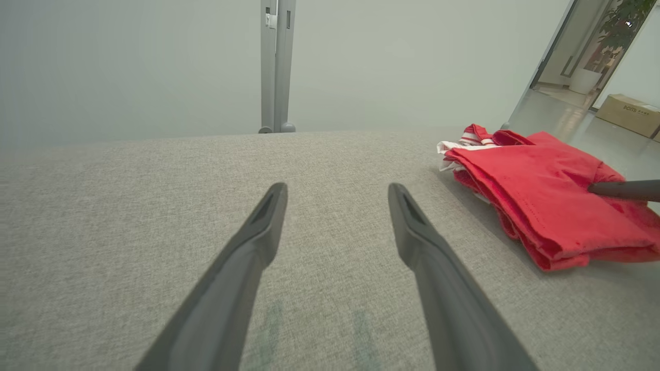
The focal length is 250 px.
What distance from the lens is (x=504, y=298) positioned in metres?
0.166

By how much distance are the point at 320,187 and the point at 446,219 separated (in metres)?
0.115

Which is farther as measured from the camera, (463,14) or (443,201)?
(463,14)

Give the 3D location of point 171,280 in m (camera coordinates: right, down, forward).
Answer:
(-0.087, 0.056, 0.135)

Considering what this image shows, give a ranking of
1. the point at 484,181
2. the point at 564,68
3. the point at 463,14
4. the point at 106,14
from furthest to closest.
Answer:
the point at 564,68
the point at 463,14
the point at 106,14
the point at 484,181

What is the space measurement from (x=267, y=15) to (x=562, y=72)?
460.8 centimetres

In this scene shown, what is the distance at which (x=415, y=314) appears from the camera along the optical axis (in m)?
0.145

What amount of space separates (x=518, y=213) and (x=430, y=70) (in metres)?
0.653

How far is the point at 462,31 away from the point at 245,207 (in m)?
0.808

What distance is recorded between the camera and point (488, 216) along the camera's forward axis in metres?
0.237

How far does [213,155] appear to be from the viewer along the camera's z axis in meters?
0.251

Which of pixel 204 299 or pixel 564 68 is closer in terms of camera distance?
pixel 204 299

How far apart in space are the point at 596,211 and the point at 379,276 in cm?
20.8

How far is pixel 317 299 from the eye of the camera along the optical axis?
142 mm

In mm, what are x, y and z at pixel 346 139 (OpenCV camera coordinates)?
(22, -51, 331)

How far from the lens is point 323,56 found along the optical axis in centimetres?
59.5

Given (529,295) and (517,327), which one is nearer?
(517,327)

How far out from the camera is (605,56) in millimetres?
2926

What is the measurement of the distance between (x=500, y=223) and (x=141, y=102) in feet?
2.007

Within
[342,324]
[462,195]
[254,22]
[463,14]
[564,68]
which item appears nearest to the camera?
[342,324]

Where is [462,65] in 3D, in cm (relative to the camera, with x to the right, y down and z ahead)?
(41.1, -35.2, 77.1)

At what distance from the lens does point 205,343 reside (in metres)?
0.054

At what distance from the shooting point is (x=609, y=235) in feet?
0.615
